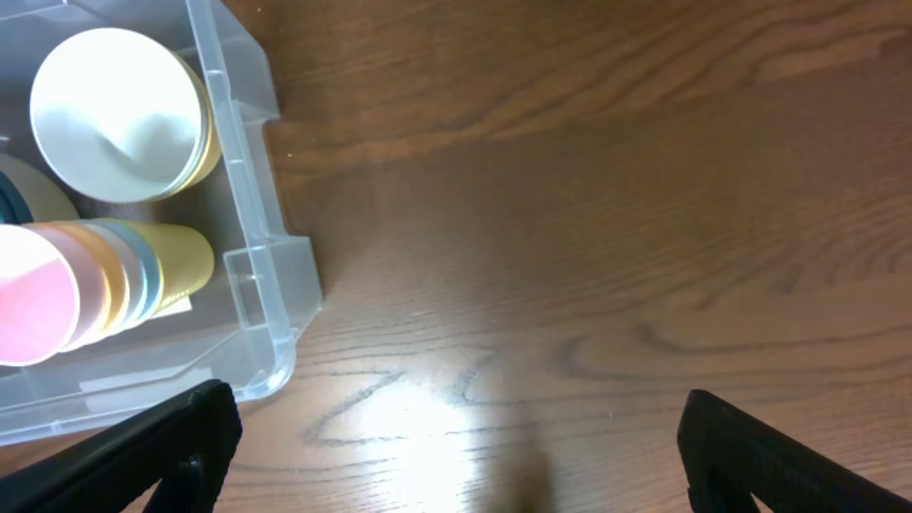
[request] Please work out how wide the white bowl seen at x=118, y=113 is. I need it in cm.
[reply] 11.6
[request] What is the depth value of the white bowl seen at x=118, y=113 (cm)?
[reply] 34.5
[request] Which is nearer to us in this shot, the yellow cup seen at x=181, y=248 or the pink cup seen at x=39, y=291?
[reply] pink cup
